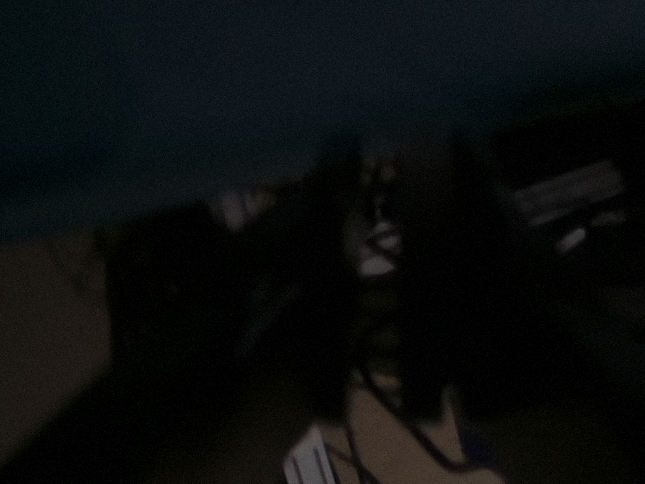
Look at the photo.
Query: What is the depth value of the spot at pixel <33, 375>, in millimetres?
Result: The spot at pixel <33, 375> sits about 925 mm away.
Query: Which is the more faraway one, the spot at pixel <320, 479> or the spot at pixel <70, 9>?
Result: I think the spot at pixel <320, 479>.
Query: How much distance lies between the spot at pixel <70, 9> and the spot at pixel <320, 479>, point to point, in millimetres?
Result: Somewhere around 821 mm.
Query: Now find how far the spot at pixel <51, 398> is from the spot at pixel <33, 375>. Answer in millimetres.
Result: Straight line: 37 mm.
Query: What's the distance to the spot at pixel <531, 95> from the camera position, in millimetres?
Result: 221 mm.
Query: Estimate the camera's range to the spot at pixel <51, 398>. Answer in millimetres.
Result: About 928 mm.
